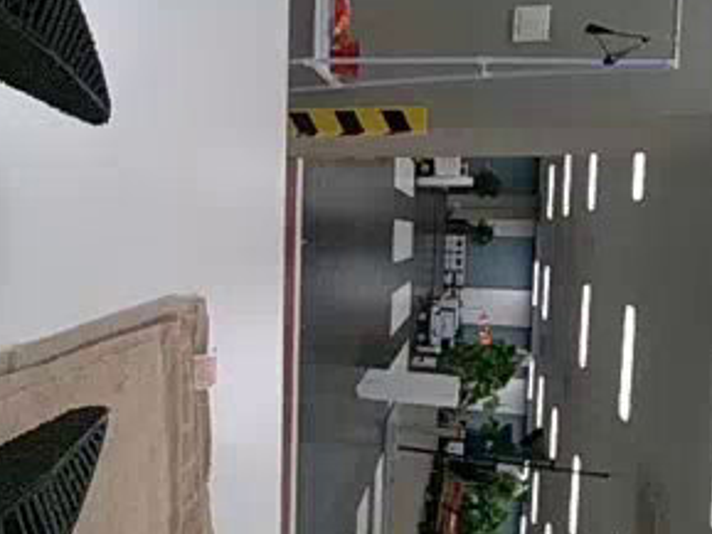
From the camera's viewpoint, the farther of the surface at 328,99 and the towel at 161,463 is the surface at 328,99.
